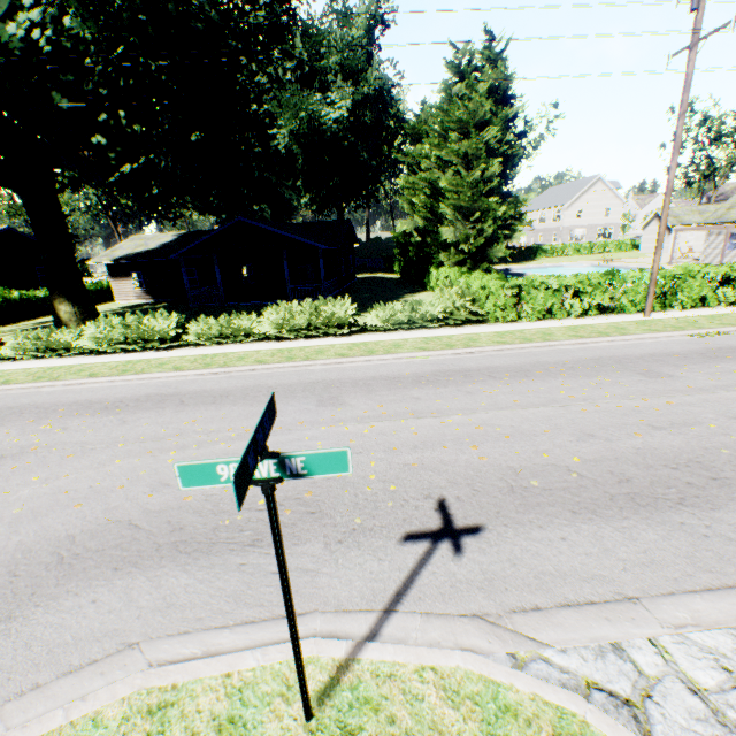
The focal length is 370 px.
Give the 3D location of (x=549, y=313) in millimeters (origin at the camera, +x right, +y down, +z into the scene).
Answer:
(8206, -2475, 16672)

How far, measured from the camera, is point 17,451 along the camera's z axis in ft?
24.3

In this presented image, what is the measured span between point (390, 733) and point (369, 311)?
14.2 metres

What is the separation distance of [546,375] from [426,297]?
15660mm

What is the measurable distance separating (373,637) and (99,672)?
246 cm

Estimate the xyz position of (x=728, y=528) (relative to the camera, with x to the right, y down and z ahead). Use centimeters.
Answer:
(427, 190, 436)

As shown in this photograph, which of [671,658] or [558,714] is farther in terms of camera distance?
[671,658]

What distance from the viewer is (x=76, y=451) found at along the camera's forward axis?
7242mm

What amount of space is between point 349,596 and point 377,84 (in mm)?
41512

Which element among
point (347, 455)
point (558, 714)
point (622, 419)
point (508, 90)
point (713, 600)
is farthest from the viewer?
point (508, 90)

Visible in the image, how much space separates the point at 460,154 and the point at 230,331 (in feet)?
61.5

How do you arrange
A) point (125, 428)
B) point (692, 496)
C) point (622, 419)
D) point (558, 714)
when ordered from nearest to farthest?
point (558, 714)
point (692, 496)
point (622, 419)
point (125, 428)

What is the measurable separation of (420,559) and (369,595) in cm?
72

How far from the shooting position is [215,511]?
5.28 m

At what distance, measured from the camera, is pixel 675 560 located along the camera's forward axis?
157 inches

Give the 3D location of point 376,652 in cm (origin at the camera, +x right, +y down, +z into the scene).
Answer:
(8, 249, 322)

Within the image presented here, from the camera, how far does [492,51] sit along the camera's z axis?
3981 centimetres

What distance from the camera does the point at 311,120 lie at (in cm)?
3134

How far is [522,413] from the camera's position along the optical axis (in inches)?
298

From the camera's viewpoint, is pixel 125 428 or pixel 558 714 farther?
pixel 125 428

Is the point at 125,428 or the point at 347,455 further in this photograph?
the point at 125,428

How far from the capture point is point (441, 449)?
21.2 ft

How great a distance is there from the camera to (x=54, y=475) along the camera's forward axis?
6.44 m
